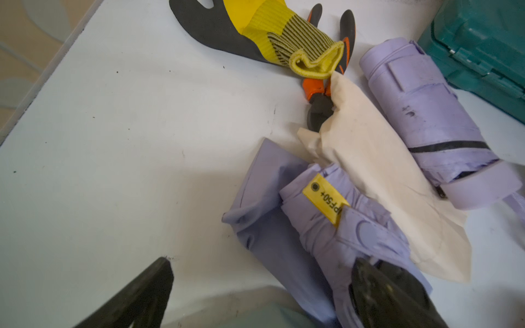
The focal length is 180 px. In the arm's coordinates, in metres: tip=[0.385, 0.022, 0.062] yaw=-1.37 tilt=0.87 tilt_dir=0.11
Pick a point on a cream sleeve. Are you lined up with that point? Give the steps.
Cream sleeve: pixel (370, 170)
Where the gripper would land if it went straight down: (255, 260)
Offset right in the image ≈ 0.081 m
Offset up in the image ≈ 0.057 m
Image right, in the arm's axes = (cos(yaw), sin(yaw)) = (cos(-1.37), sin(-1.37)) = (0.199, -0.980)
Image up, in the arm's axes = (-sin(yaw), cos(yaw)) = (0.980, 0.199)
Move = offset right * image right + offset up * image up = 0.081 * (0.199, -0.980) + 0.057 * (0.980, 0.199) = (0.072, -0.068) m
New position = tip + move = (0.385, 0.022) + (0.072, -0.068) = (0.457, -0.046) m
Distance to move = sqrt(0.072^2 + (-0.068)^2) = 0.099 m
Lined up (within 0.02 m)? 0.099 >= 0.02, so no
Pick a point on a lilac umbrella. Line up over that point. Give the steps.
Lilac umbrella: pixel (341, 226)
Where the gripper would land if it went straight down: (255, 260)
Offset right in the image ≈ 0.045 m
Offset up in the image ≈ 0.018 m
Image right, in the arm's axes = (cos(yaw), sin(yaw)) = (cos(-1.37), sin(-1.37)) = (0.199, -0.980)
Image up, in the arm's axes = (-sin(yaw), cos(yaw)) = (0.980, 0.199)
Move = offset right * image right + offset up * image up = 0.045 * (0.199, -0.980) + 0.018 * (0.980, 0.199) = (0.027, -0.041) m
New position = tip + move = (0.385, 0.022) + (0.027, -0.041) = (0.412, -0.019) m
Distance to move = sqrt(0.027^2 + (-0.041)^2) = 0.049 m
Lined up before moving (within 0.02 m)? 0.049 >= 0.02, so no
